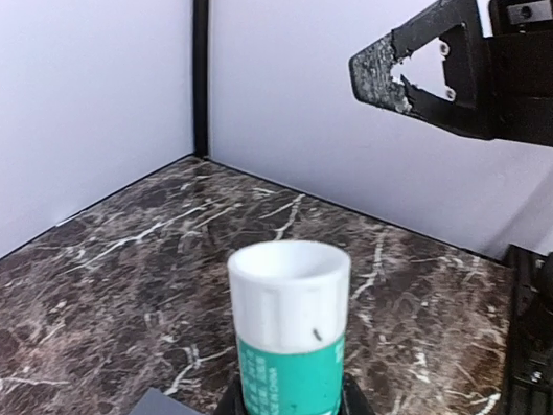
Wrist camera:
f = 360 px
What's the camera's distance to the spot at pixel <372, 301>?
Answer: approximately 46.0 cm
